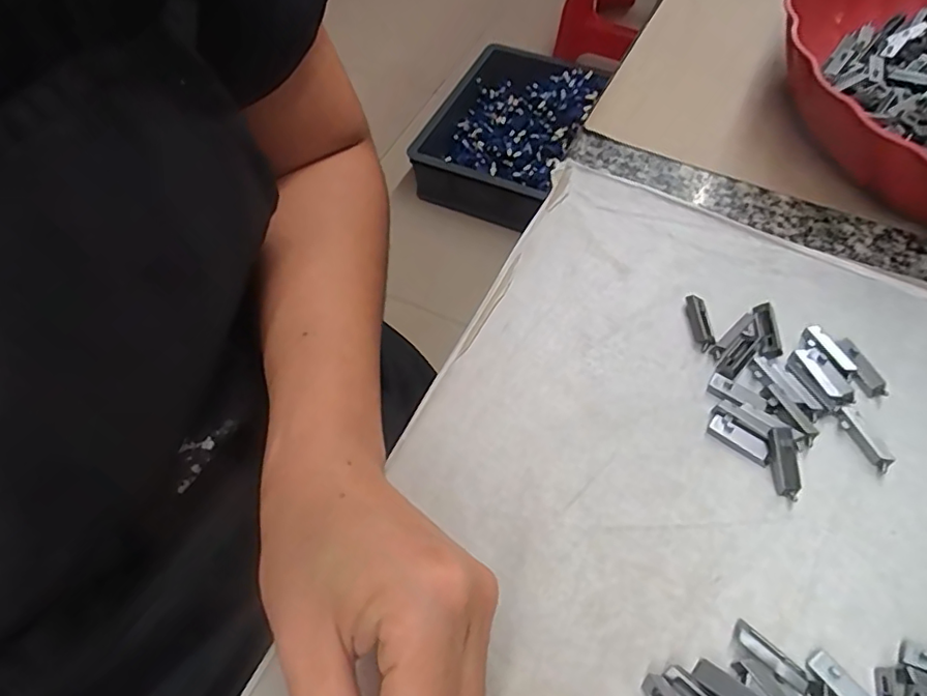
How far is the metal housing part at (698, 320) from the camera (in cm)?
25.7
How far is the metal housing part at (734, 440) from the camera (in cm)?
22.9
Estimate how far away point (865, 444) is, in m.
0.225
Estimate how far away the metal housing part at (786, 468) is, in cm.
22.1
